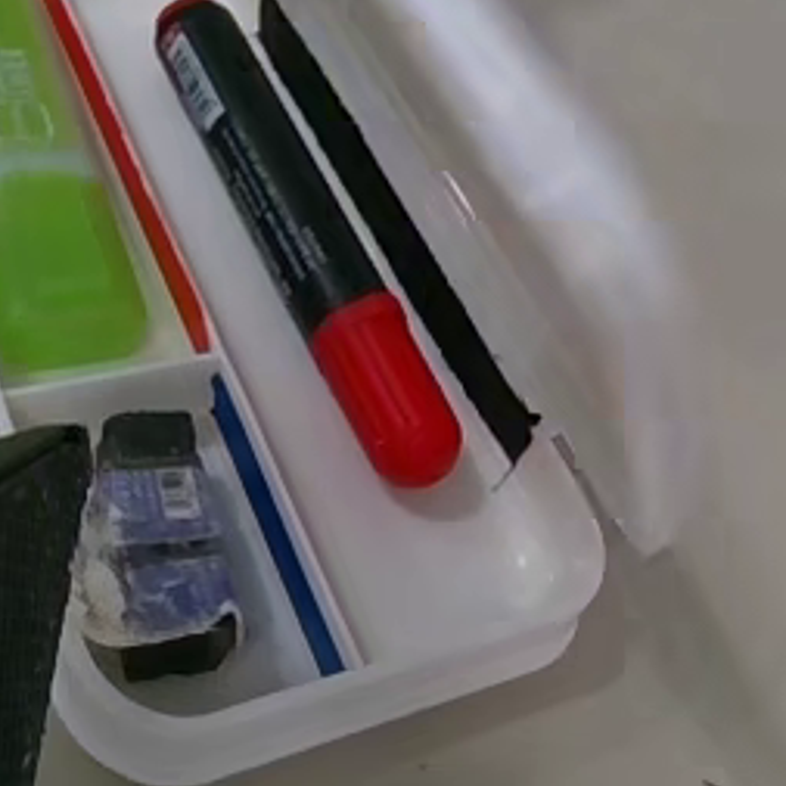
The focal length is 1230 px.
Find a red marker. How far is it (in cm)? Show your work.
Position in the image: (340, 299)
Edges: (267, 262), (347, 220)
Size in the image = √((347 - 267)² + (262 - 220)²) = 90 px
Real size ≈ 1.7 cm
Distance = focal length · real size / size in the image = 1230 · 1.7 / 90 = 23.2 cm
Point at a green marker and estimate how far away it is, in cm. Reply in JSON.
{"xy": [41, 243], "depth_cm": 22.0}
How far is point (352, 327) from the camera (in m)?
0.219
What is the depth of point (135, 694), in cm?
18.2
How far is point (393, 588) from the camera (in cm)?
21.0
